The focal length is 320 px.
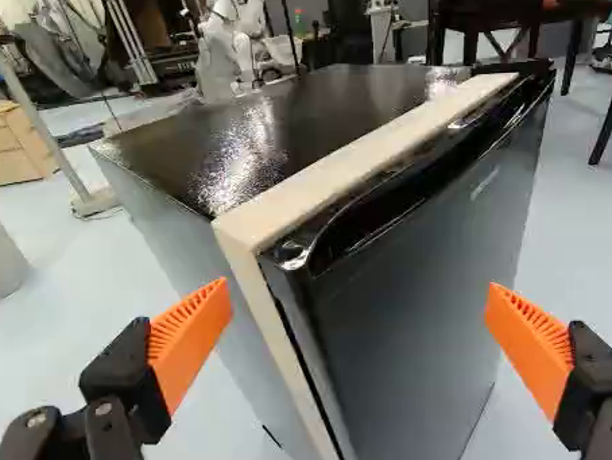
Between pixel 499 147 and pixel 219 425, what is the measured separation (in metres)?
0.950

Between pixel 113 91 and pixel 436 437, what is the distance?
23.515 ft

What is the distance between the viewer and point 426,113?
31.4cm

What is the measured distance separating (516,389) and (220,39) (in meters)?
2.491

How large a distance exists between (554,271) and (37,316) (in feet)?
6.610

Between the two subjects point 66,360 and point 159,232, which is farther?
point 66,360

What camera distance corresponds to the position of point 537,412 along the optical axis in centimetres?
71.5

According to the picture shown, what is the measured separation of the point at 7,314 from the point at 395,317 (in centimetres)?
184.1

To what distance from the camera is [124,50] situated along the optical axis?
497.3 cm

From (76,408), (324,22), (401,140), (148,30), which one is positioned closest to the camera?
(401,140)

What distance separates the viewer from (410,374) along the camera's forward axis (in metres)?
0.331

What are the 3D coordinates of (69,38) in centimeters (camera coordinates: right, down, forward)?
(-387.4, -318.4, 586.3)

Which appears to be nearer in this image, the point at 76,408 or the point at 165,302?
the point at 76,408

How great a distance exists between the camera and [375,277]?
225mm

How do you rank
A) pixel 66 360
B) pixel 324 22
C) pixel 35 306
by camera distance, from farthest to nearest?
pixel 324 22 → pixel 35 306 → pixel 66 360

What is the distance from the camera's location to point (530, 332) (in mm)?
123

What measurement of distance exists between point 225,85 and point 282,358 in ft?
10.626

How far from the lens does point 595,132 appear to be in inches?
70.36

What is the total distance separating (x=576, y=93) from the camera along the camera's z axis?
2360 mm

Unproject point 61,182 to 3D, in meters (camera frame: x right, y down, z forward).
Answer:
(-1.867, -0.371, 2.821)

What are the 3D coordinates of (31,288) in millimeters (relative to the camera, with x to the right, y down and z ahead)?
(-1221, 260, 1675)

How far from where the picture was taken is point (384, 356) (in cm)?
27.6

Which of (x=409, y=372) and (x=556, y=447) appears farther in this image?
(x=556, y=447)
